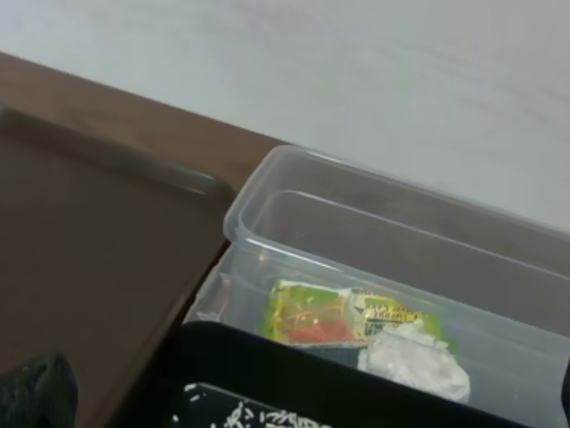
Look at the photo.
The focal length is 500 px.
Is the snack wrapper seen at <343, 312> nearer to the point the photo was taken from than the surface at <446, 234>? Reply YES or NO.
YES
